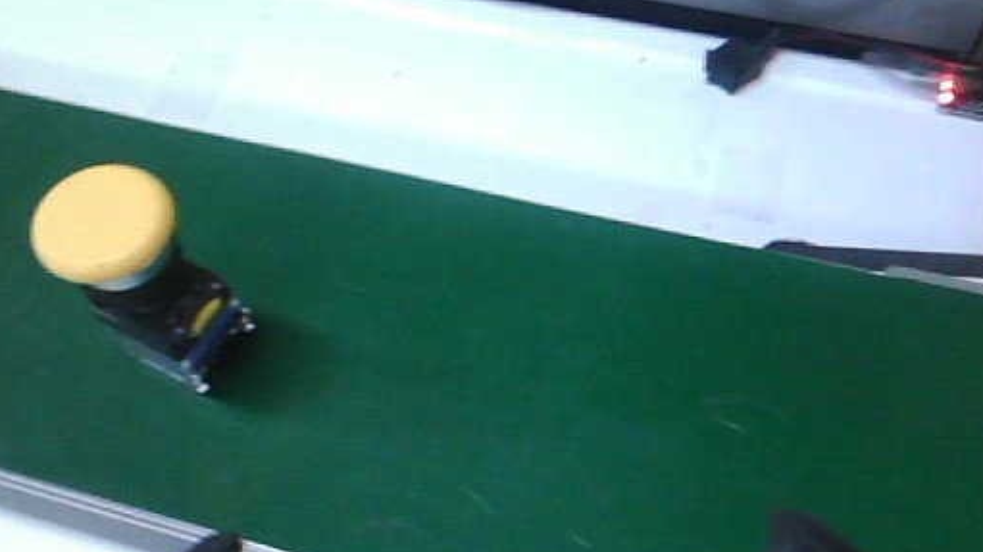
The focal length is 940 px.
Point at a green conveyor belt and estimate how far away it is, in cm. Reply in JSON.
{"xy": [528, 412], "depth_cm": 30.5}
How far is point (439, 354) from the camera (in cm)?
31.6
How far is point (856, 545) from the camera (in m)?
0.28
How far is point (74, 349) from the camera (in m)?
0.32
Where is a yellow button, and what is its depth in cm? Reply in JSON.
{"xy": [104, 224], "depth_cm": 24.5}
